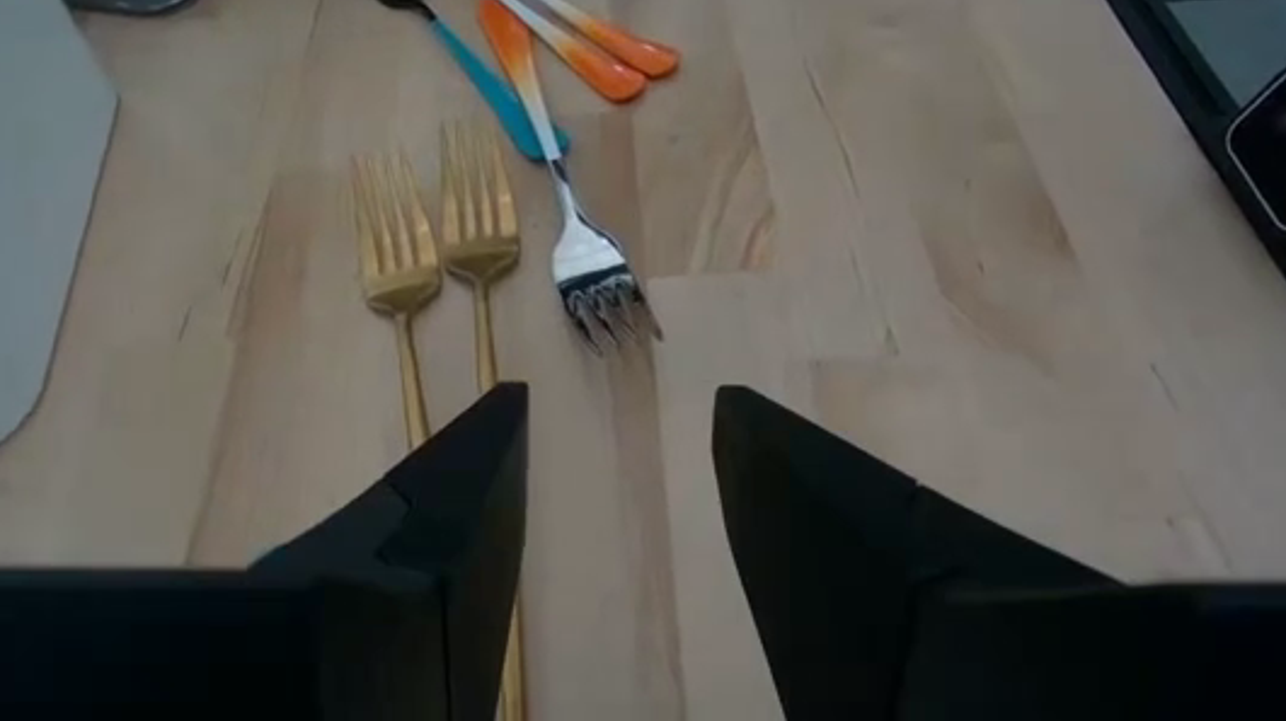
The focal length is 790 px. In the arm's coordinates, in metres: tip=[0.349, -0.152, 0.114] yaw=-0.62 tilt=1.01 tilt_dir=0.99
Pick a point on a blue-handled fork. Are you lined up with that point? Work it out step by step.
Blue-handled fork: at (497, 95)
Going straight down, the gripper lands at: (633, 644)
Gap right in the image ≈ -0.043 m
Gap up in the image ≈ 0.204 m
Image right, in the arm's axes = (cos(yaw), sin(yaw)) = (cos(-0.62), sin(-0.62)) = (0.814, -0.581)
Image up, in the arm's axes = (-sin(yaw), cos(yaw)) = (0.581, 0.814)
Move = gap right × image right + gap up × image up = -0.043 × (0.814, -0.581) + 0.204 × (0.581, 0.814) = (0.084, 0.191) m
Goal = tip + move = (0.349, -0.152) + (0.084, 0.191) = (0.433, 0.039) m
Length of the move = √(0.084² + 0.191²) = 0.209 m
Lined up (within 0.02 m)? 0.209 ≥ 0.02, so no
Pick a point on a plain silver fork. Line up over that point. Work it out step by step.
Plain silver fork: at (594, 286)
Going straight down, the gripper lands at: (633, 644)
Gap right in the image ≈ -0.006 m
Gap up in the image ≈ 0.109 m
Image right, in the arm's axes = (cos(yaw), sin(yaw)) = (cos(-0.62), sin(-0.62)) = (0.814, -0.581)
Image up, in the arm's axes = (-sin(yaw), cos(yaw)) = (0.581, 0.814)
Move = gap right × image right + gap up × image up = -0.006 × (0.814, -0.581) + 0.109 × (0.581, 0.814) = (0.058, 0.092) m
Goal = tip + move = (0.349, -0.152) + (0.058, 0.092) = (0.407, -0.060) m
Length of the move = √(0.058² + 0.092²) = 0.109 m
Lined up before moving (within 0.02 m)? 0.109 ≥ 0.02, so no
